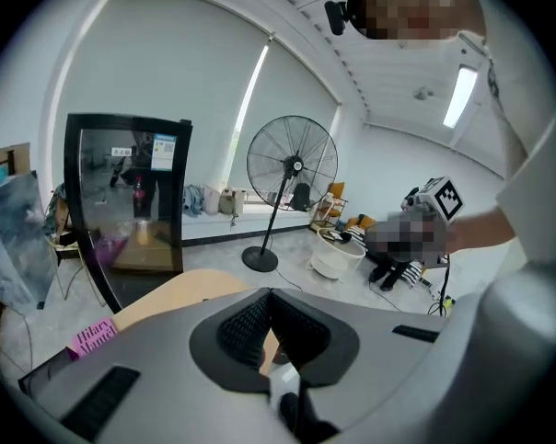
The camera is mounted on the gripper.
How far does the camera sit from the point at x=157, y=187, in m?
0.357 m
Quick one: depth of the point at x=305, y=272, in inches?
61.2 in
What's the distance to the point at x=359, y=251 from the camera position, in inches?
56.4 in
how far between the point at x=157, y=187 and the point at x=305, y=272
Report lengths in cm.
155.6 cm
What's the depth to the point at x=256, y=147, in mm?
923 mm
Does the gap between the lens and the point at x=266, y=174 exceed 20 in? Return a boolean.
True
